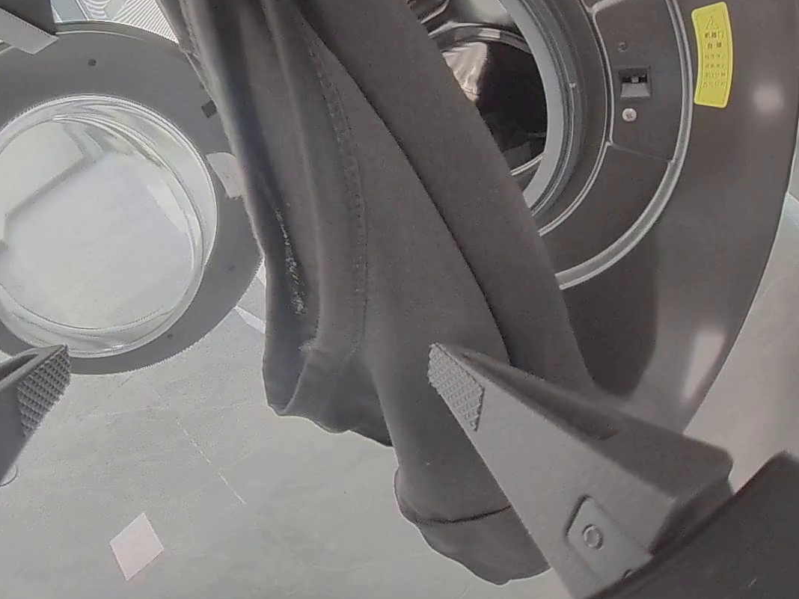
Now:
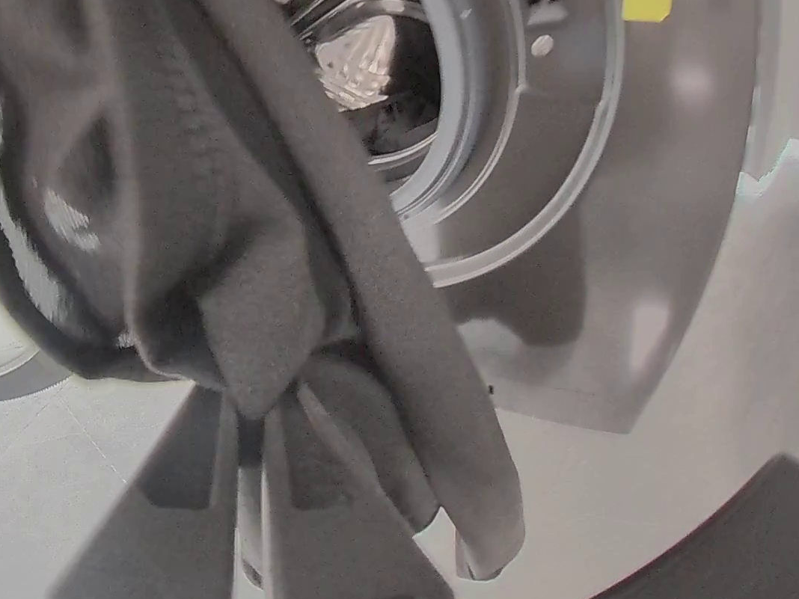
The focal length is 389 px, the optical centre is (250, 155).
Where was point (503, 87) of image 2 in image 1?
[594, 141]
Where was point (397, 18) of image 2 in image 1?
[491, 43]
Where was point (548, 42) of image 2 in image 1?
[633, 113]
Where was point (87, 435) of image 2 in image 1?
[172, 412]
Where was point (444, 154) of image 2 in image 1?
[543, 184]
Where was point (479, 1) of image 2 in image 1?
[583, 75]
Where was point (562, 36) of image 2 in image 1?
[645, 109]
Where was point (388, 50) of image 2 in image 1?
[480, 69]
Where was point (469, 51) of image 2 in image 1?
[570, 112]
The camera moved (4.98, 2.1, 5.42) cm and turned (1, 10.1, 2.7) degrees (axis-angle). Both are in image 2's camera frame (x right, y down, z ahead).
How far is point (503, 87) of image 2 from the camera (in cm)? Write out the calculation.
Match in image 1: (594, 141)
Lens distortion: too large to triangulate
Estimated depth ≈ 17.9 cm
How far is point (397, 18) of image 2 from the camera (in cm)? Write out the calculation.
Match in image 1: (491, 43)
Lens distortion: too large to triangulate
Estimated depth ≈ 48.3 cm
